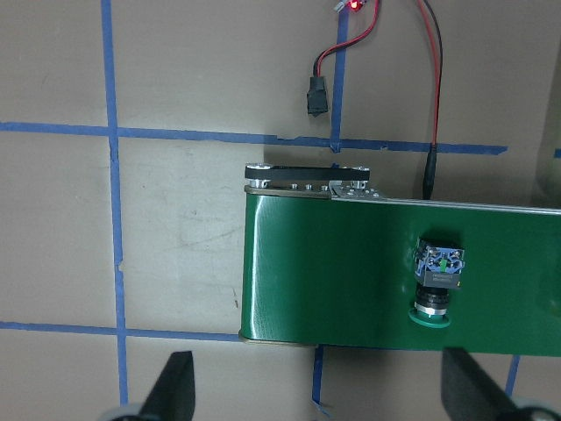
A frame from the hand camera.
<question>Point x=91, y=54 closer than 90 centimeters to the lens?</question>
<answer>yes</answer>
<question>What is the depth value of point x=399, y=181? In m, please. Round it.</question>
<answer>0.45 meters</answer>
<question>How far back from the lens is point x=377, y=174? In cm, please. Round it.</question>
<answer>44 centimeters</answer>
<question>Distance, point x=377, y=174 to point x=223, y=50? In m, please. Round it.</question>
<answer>0.21 meters</answer>
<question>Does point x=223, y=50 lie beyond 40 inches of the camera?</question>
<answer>no</answer>
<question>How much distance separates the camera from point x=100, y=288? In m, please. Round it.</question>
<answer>0.48 meters</answer>
